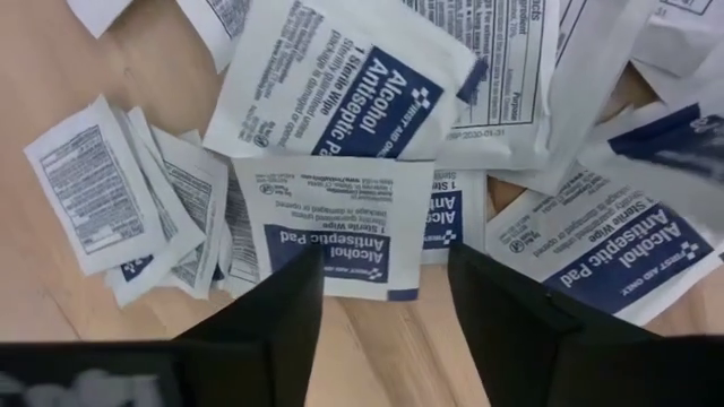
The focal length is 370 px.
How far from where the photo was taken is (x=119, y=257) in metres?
0.134

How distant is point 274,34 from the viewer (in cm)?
9.7

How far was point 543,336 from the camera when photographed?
6.3cm

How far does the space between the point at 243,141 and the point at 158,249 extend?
0.053m

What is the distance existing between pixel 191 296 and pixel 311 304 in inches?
3.10

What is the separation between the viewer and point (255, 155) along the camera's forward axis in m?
0.108

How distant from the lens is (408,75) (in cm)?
9.1

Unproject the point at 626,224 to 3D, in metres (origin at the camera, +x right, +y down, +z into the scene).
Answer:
(0.072, 0.006, 0.098)

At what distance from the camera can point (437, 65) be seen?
89mm

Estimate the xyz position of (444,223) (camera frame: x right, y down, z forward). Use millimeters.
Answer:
(24, 6, 106)

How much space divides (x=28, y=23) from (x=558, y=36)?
0.516 ft

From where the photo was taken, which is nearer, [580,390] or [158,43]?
[580,390]

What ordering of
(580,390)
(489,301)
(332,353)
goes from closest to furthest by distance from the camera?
1. (580,390)
2. (489,301)
3. (332,353)

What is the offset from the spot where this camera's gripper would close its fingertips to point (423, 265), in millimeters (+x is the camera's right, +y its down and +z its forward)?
(10, 2, 8)

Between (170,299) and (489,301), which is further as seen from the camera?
(170,299)

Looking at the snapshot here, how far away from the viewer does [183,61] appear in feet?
0.364

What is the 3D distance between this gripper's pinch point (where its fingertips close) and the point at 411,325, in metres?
0.030

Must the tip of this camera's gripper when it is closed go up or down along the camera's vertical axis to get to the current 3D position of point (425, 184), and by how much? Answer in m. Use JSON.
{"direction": "up", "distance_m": 0.023}

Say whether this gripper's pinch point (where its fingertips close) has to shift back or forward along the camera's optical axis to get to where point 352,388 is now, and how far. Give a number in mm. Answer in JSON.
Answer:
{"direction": "forward", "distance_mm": 31}

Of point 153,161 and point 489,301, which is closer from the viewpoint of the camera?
point 489,301

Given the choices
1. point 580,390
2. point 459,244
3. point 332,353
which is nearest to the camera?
point 580,390

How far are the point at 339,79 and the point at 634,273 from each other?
0.096 m

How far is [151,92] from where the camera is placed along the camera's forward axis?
116 millimetres

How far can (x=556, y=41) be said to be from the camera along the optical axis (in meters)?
0.085

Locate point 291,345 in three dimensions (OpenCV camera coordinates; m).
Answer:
(-0.013, 0.028, 0.071)

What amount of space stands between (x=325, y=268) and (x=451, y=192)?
0.044 metres
